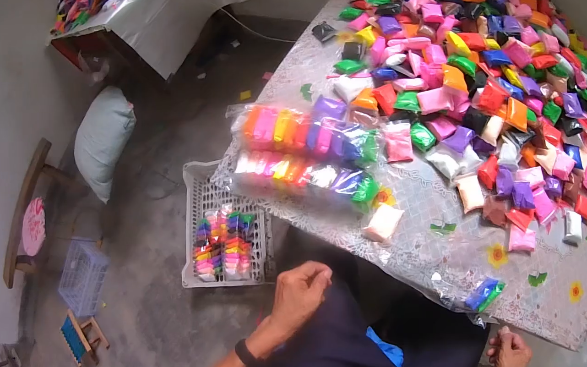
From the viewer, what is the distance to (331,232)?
492 mm

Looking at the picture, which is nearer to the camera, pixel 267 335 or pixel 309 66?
pixel 267 335

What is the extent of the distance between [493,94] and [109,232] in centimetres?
177.2

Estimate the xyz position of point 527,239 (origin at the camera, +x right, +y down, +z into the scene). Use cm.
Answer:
(42.6, 9.1, 37.7)

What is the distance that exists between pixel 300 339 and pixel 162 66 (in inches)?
45.03

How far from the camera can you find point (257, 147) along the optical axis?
1.744 feet

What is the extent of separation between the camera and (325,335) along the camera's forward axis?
46.5 centimetres

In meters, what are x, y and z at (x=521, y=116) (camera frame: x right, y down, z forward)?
(0.425, -0.142, 0.395)

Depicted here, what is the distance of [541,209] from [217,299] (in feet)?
3.83

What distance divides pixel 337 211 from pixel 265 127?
0.639ft

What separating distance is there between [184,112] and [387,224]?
1376 millimetres

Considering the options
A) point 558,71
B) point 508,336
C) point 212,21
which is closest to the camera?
point 508,336

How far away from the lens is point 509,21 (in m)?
0.42

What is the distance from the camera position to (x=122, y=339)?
1135 mm

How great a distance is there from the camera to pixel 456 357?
429 mm

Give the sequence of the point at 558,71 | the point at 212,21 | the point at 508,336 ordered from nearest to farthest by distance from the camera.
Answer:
the point at 508,336
the point at 558,71
the point at 212,21

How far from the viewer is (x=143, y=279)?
1171 mm

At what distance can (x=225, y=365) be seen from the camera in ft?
1.17

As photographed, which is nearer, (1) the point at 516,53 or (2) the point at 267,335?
(2) the point at 267,335

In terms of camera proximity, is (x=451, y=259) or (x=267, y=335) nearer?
(x=267, y=335)

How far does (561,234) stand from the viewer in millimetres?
369

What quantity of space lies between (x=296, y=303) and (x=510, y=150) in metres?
0.46

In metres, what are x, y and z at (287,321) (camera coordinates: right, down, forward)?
(-0.011, 0.199, 0.377)
